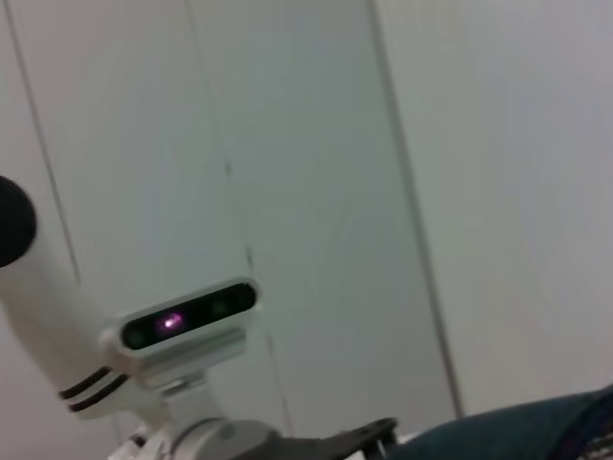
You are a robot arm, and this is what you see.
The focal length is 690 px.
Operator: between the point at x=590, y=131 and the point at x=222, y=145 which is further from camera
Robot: In terms of distance to the camera, between the point at x=590, y=131 and the point at x=222, y=145 the larger belongs to the point at x=222, y=145.
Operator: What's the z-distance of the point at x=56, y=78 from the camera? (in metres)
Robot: The depth at the point at x=56, y=78 is 1.40 m.
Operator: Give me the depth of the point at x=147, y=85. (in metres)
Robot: The camera is separated from the point at x=147, y=85 by 1.41 m.
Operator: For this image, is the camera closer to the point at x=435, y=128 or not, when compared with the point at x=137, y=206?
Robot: Yes.
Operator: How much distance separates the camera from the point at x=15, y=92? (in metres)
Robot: The point at x=15, y=92 has a depth from the camera of 1.40 m.
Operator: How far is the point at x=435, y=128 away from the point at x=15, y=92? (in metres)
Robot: The actual distance between the point at x=435, y=128 and the point at x=15, y=92 is close to 0.84 m.
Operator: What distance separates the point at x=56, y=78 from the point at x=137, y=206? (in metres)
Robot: Measured point to point, the point at x=56, y=78 and the point at x=137, y=206 are 0.30 m apart.
